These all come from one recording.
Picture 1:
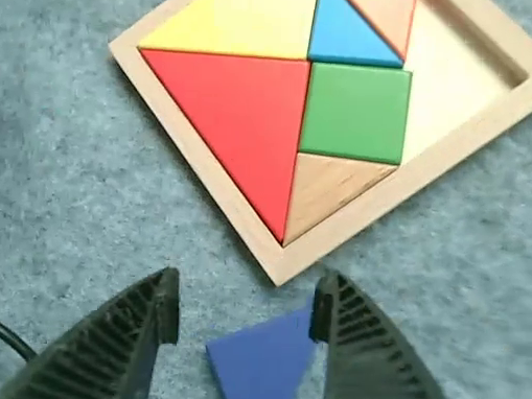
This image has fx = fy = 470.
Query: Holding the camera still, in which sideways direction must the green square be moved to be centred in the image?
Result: left
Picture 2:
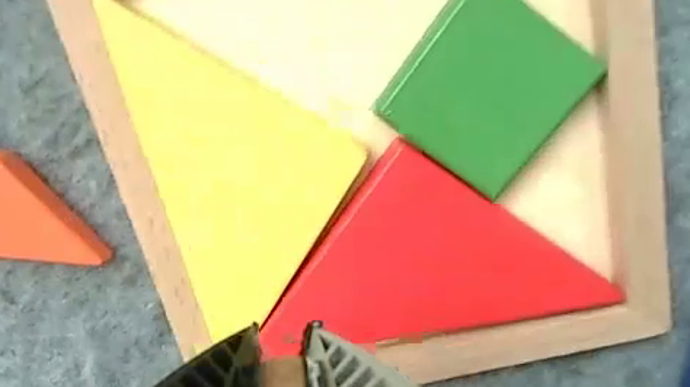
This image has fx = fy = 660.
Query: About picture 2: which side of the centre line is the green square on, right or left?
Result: right
